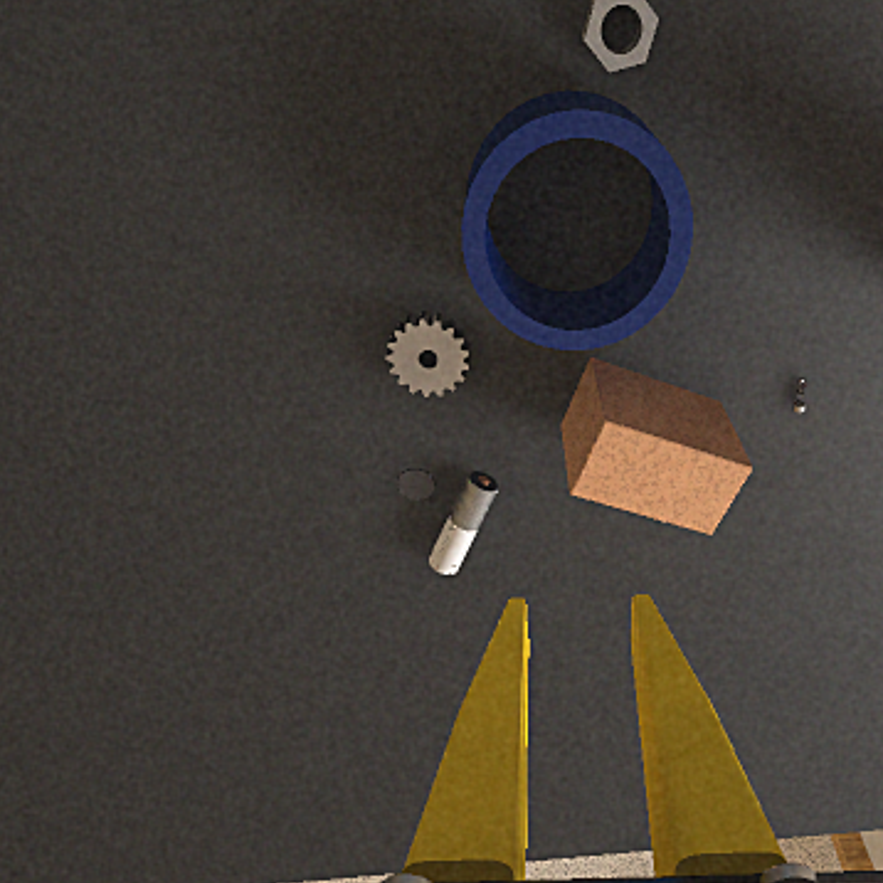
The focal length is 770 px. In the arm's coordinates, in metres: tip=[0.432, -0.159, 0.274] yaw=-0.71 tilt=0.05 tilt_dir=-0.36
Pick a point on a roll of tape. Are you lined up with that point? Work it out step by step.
Roll of tape: at (600, 302)
Spot straight below the gripper: (526, 178)
Offset right in the picture ≈ 0.031 m
Offset up in the picture ≈ -0.050 m
Picture right, in the arm's axes = (cos(yaw), sin(yaw)) = (cos(-0.71), sin(-0.71)) = (0.758, -0.652)
Picture up, in the arm's axes = (-sin(yaw), cos(yaw)) = (0.652, 0.758)
Move = offset right × picture right + offset up × picture up = 0.031 × (0.758, -0.652) + (-0.050) × (0.652, 0.758) = (-0.009, -0.058) m
Goal = tip + move = (0.432, -0.159) + (-0.009, -0.058) = (0.423, -0.217) m
Distance to move = √((-0.009)² + (-0.058)²) = 0.059 m
Lined up (within 0.02 m)? 0.059 ≥ 0.02, so no
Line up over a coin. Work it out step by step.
Coin: at (415, 484)
Spot straight below the gripper: (526, 178)
Offset right in the picture ≈ -0.071 m
Offset up in the picture ≈ -0.156 m
Picture right, in the arm's axes = (cos(yaw), sin(yaw)) = (cos(-0.71), sin(-0.71)) = (0.758, -0.652)
Picture up, in the arm's axes = (-sin(yaw), cos(yaw)) = (0.652, 0.758)
Move = offset right × picture right + offset up × picture up = -0.071 × (0.758, -0.652) + (-0.156) × (0.652, 0.758) = (-0.156, -0.072) m
Goal = tip + move = (0.432, -0.159) + (-0.156, -0.072) = (0.276, -0.231) m
Distance to move = √((-0.156)² + (-0.072)²) = 0.172 m
Lined up already (within 0.02 m)? 0.172 ≥ 0.02, so no
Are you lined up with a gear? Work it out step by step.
Gear: at (435, 341)
Spot straight below the gripper: (526, 178)
Offset right in the picture ≈ -0.049 m
Offset up in the picture ≈ -0.069 m
Picture right, in the arm's axes = (cos(yaw), sin(yaw)) = (cos(-0.71), sin(-0.71)) = (0.758, -0.652)
Picture up, in the arm's axes = (-sin(yaw), cos(yaw)) = (0.652, 0.758)
Move = offset right × picture right + offset up × picture up = -0.049 × (0.758, -0.652) + (-0.069) × (0.652, 0.758) = (-0.082, -0.020) m
Goal = tip + move = (0.432, -0.159) + (-0.082, -0.020) = (0.350, -0.179) m
Distance to move = √((-0.082)² + (-0.020)²) = 0.084 m
Lined up (within 0.02 m)? 0.084 ≥ 0.02, so no
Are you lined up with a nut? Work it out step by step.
Nut: at (642, 28)
Spot straight below the gripper: (526, 178)
Offset right in the picture ≈ 0.047 m
Offset up in the picture ≈ 0.055 m
Picture right, in the arm's axes = (cos(yaw), sin(yaw)) = (cos(-0.71), sin(-0.71)) = (0.758, -0.652)
Picture up, in the arm's axes = (-sin(yaw), cos(yaw)) = (0.652, 0.758)
Move = offset right × picture right + offset up × picture up = 0.047 × (0.758, -0.652) + 0.055 × (0.652, 0.758) = (0.071, 0.011) m
Goal = tip + move = (0.432, -0.159) + (0.071, 0.011) = (0.503, -0.148) m
Distance to move = √(0.071² + 0.011²) = 0.072 m
Lined up (within 0.02 m)? 0.072 ≥ 0.02, so no
